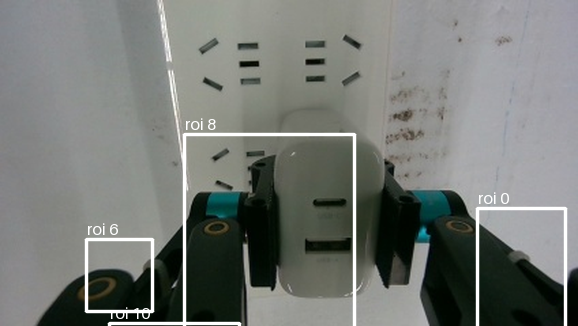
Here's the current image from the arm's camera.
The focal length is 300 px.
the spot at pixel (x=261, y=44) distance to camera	11 centimeters
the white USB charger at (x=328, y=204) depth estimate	8 centimeters
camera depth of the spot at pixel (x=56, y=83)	13 centimeters
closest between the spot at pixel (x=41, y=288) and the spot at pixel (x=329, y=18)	The spot at pixel (x=329, y=18)
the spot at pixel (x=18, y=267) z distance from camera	16 centimeters
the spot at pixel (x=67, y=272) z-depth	17 centimeters
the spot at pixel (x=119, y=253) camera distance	16 centimeters
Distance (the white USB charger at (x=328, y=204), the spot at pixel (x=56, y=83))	14 centimeters
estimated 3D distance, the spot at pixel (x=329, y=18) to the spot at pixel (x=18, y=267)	21 centimeters
